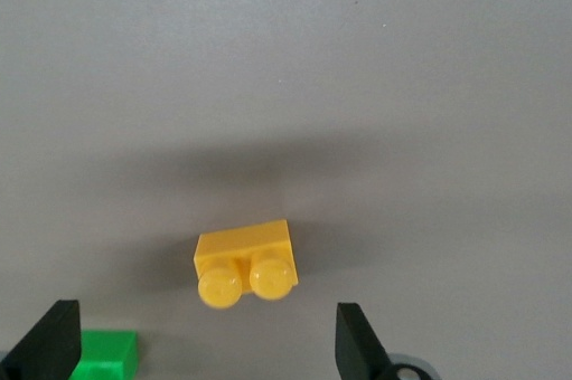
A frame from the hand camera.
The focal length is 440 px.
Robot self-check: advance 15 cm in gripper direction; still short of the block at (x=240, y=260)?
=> no
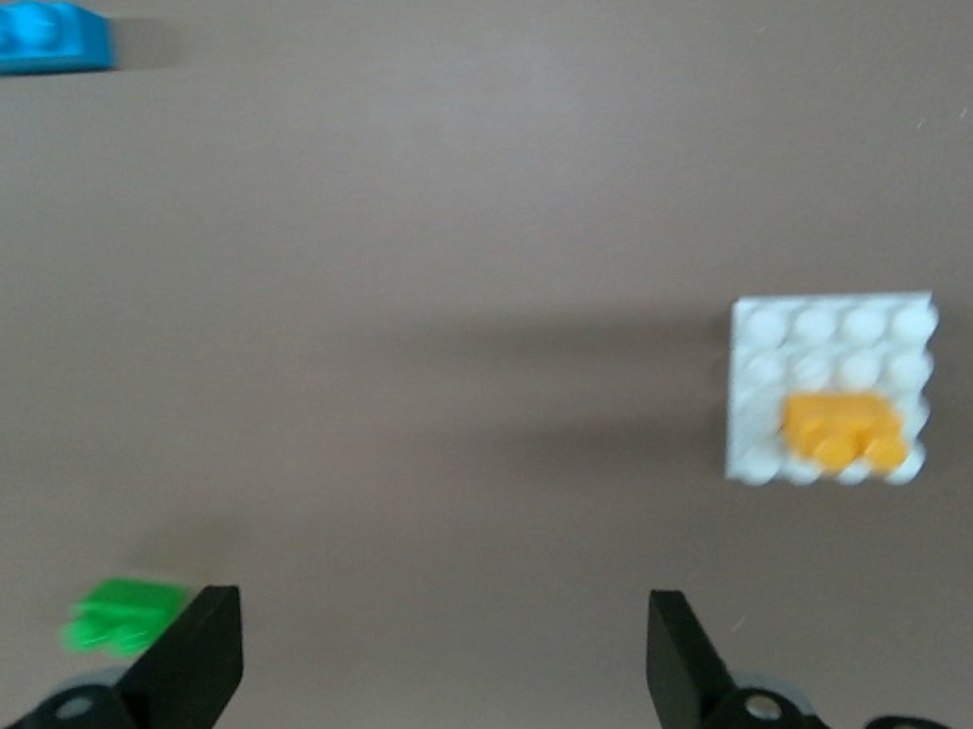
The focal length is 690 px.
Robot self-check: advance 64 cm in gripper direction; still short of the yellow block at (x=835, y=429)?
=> no
